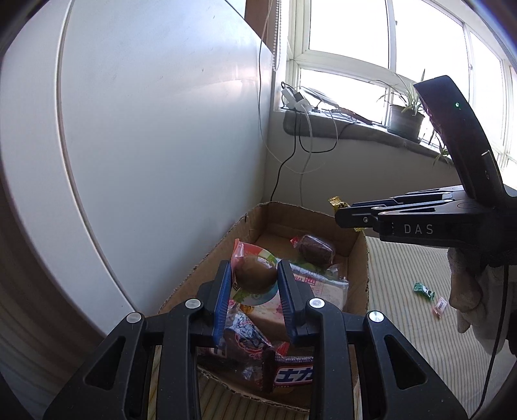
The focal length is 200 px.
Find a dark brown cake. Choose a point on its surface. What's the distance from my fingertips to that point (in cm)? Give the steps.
Where the fingertips would meet: pixel (254, 266), depth ~ 13.1 cm
Dark brown cake: pixel (315, 250), depth ~ 26.8 cm
Forward = object depth - fingertip depth = 26.8 - 13.1 = 13.7 cm
Right of the fingertips ~ 8.6 cm
Down from the fingertips ~ 1.6 cm
Straight-line distance = sqrt(forward**2 + right**2 + down**2) = sqrt(13.7**2 + 8.6**2 + 1.6**2) = 16.3 cm
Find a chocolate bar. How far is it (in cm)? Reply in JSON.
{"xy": [291, 375], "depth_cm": 11.8}
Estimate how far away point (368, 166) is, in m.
0.574
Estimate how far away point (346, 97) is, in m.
1.077
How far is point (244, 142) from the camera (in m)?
0.392
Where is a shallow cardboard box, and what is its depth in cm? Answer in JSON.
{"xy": [360, 275], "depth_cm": 21.0}
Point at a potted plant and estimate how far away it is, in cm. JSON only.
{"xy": [406, 120], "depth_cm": 48.8}
